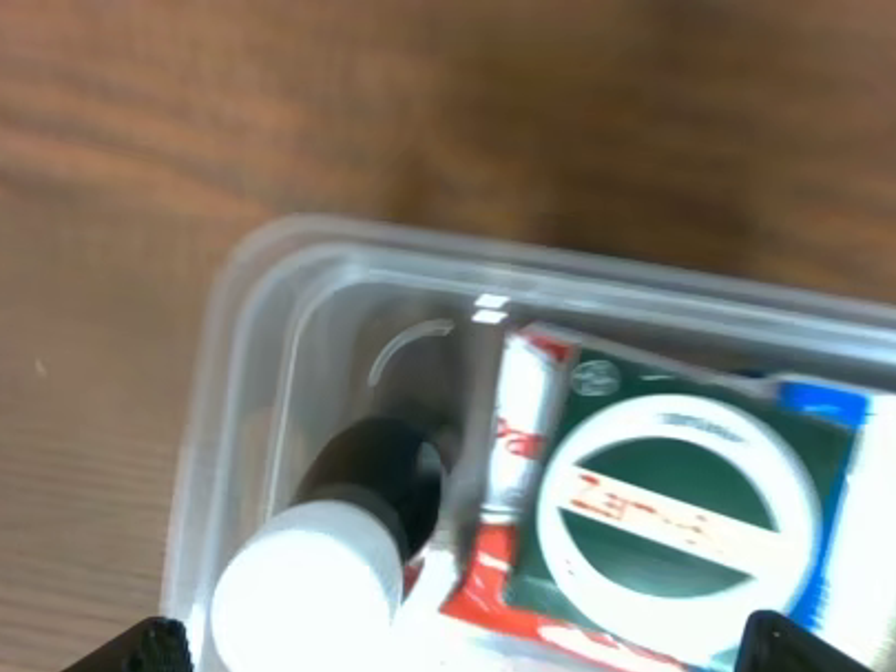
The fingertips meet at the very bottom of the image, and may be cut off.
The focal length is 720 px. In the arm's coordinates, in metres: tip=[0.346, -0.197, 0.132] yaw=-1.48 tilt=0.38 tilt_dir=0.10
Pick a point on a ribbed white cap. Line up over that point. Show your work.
Ribbed white cap: pixel (310, 584)
Where the gripper would land: (440, 472)
Offset right in the picture ≈ -0.021 m
Offset up in the picture ≈ 0.001 m
Picture right, in the arm's axes = (cos(yaw), sin(yaw)) = (cos(-1.48), sin(-1.48)) = (0.091, -0.996)
Picture up, in the arm's axes = (-sin(yaw), cos(yaw)) = (0.996, 0.091)
Move = offset right × picture right + offset up × picture up = -0.021 × (0.091, -0.996) + 0.001 × (0.996, 0.091) = (-0.001, 0.021) m
Target = tip + move = (0.346, -0.197) + (-0.001, 0.021) = (0.345, -0.176) m
Distance to move = √((-0.001)² + 0.021²) = 0.021 m
Lined up to begin with (within 0.02 m)? 0.021 ≥ 0.02, so no
